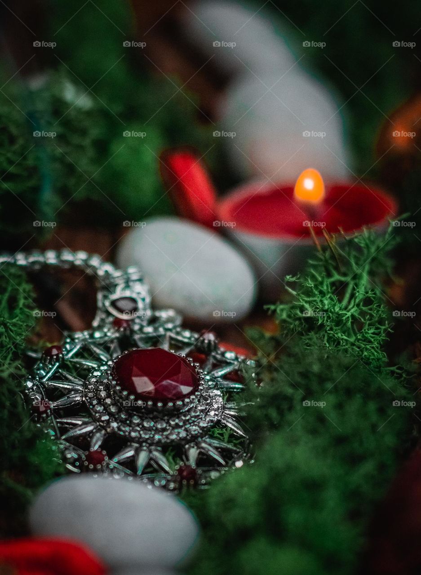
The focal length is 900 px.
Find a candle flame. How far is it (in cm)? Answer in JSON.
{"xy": [309, 186], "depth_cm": 20.4}
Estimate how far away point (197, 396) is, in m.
0.167
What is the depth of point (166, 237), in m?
0.209
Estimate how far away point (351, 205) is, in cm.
21.6
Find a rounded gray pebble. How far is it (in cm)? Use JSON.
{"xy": [118, 522], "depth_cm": 14.2}
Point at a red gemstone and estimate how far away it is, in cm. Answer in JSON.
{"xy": [156, 375], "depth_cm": 16.4}
